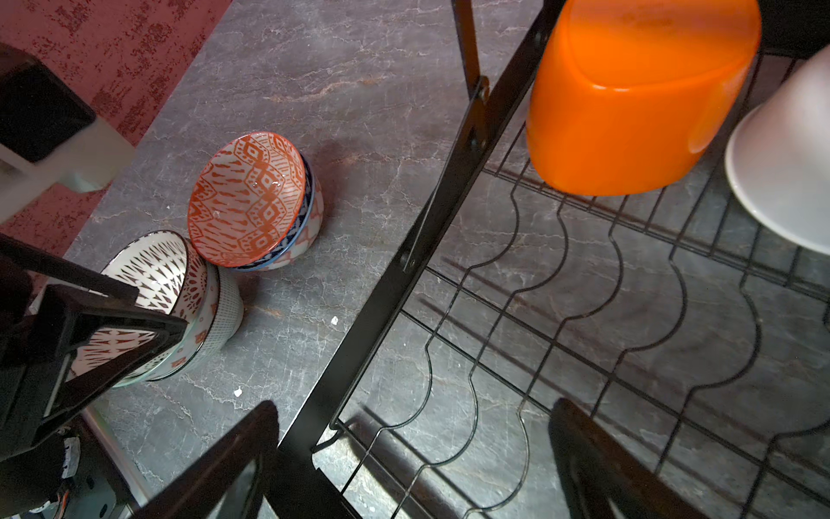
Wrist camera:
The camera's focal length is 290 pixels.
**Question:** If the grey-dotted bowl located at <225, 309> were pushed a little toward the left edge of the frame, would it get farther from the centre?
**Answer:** yes

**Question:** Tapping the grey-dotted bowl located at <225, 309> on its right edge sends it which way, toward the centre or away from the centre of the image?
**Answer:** away from the centre

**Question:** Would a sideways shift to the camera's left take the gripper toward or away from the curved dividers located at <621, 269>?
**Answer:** away from

